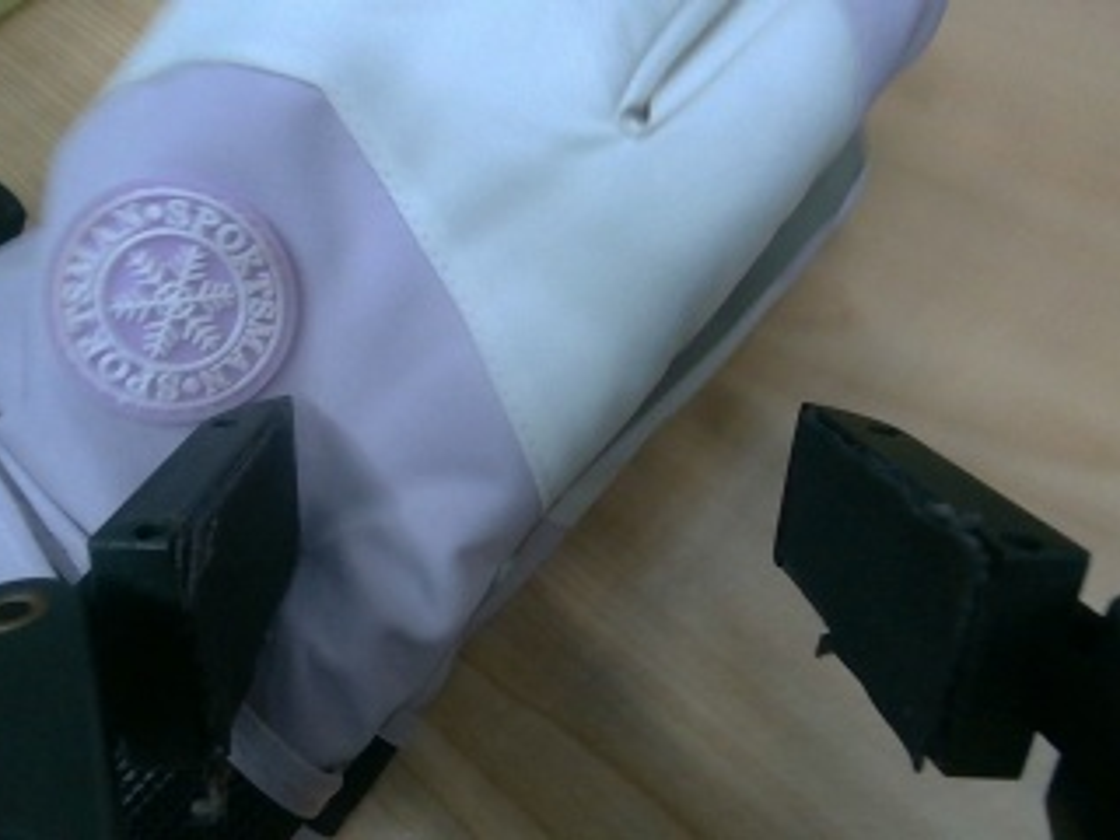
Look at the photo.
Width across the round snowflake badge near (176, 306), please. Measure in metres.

0.032 metres.

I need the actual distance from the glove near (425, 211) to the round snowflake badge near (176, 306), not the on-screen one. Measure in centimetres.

3.8 centimetres.

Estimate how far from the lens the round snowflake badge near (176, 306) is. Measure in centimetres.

10.9 centimetres.

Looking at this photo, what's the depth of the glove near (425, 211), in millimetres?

112 millimetres.

